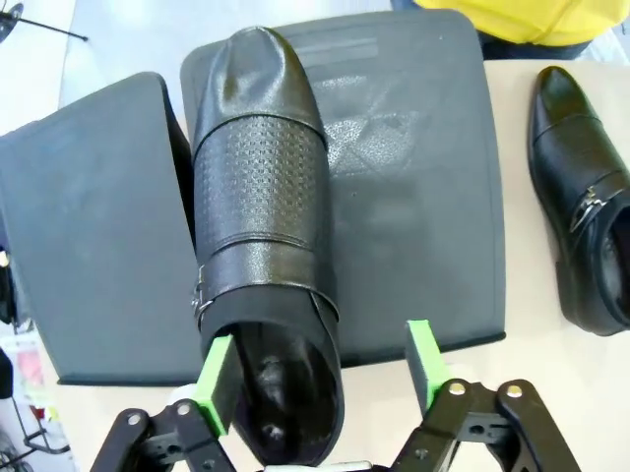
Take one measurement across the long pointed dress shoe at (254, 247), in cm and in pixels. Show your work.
Real size ≈ 7.1 cm
Edge pixels: (196, 251), (329, 243)
Size in pixels = √((329 − 196)² + (251 − 243)²) = 133 px
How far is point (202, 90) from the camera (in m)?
0.222
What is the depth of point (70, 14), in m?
1.320
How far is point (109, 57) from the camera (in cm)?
127.9
